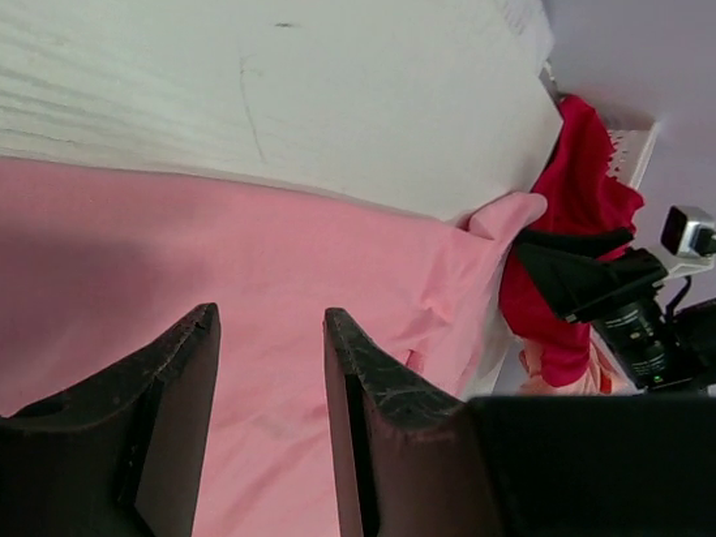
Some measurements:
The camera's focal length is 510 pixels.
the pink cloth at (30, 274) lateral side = left
